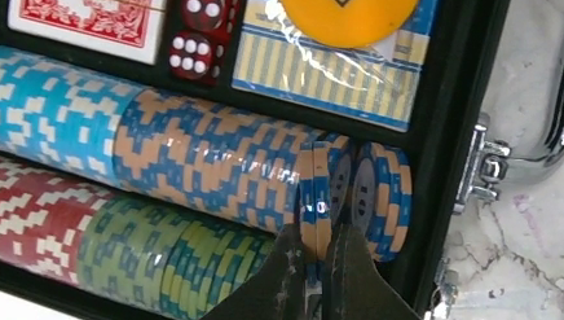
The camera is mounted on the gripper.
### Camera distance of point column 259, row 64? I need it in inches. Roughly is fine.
The distance from the camera to point column 259, row 64 is 8 in.

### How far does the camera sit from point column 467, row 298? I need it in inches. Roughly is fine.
Looking through the camera, point column 467, row 298 is about 8 in away.

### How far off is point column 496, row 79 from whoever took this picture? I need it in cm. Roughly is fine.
Point column 496, row 79 lies at roughly 20 cm from the camera.

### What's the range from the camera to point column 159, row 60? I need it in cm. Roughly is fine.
The depth of point column 159, row 60 is 22 cm.

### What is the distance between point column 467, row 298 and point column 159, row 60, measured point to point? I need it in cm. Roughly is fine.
Point column 467, row 298 and point column 159, row 60 sit about 15 cm from each other.

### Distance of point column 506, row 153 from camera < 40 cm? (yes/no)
Yes

